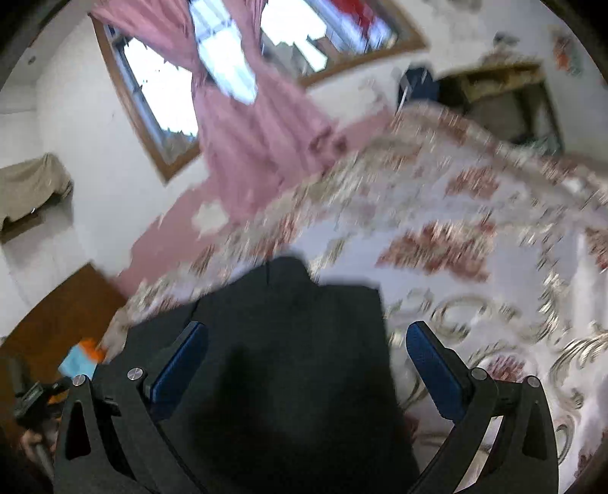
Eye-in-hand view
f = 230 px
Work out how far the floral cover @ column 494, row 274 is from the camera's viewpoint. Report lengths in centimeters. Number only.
19.6
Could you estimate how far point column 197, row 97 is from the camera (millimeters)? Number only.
904
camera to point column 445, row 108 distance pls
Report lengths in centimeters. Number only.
56.0
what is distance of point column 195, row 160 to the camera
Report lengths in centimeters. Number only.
105.3
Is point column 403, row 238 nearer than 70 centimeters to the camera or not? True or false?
True.
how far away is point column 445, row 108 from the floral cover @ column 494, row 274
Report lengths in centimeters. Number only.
67.8
